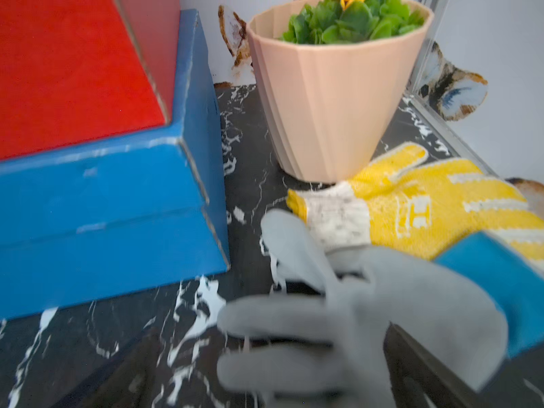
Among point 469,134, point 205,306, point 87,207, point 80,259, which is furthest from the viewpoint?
point 469,134

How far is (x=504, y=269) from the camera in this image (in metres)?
0.146

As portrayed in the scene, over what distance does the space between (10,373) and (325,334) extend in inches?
8.18

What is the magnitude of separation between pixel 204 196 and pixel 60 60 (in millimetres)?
69

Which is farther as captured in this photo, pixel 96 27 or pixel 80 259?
pixel 80 259

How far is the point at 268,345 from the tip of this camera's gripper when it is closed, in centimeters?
6.1

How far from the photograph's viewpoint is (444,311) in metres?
0.138

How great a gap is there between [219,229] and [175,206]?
0.161 ft

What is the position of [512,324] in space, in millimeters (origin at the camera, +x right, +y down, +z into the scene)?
(143, 67, 134)

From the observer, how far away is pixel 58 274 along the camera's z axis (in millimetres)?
144

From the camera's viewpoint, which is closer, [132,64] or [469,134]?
[132,64]

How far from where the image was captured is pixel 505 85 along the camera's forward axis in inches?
10.63

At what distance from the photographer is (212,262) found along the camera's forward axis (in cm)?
16.7

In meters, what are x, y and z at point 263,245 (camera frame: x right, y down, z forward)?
(-0.007, 0.033, 0.196)

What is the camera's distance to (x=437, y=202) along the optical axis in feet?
0.622

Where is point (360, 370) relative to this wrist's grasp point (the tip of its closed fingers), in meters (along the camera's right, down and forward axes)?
(0.044, 0.028, 0.021)

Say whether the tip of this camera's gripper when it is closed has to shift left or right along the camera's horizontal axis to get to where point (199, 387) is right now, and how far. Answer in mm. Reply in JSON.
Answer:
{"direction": "left", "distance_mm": 45}

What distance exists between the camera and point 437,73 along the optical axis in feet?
1.214

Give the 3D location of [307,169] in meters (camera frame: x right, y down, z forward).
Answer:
(0.034, -0.030, 0.216)

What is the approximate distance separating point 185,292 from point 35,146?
0.122 metres

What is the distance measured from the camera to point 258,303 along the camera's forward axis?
5.71 inches

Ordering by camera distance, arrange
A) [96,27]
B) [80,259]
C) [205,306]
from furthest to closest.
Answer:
[205,306]
[80,259]
[96,27]

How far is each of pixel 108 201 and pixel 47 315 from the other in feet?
0.447

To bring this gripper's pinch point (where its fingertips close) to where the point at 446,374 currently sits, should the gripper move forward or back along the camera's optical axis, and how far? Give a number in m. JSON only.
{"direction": "back", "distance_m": 0.026}

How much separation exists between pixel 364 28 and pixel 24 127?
197 millimetres

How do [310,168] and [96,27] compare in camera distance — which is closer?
[96,27]

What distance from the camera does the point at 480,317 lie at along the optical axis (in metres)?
0.135
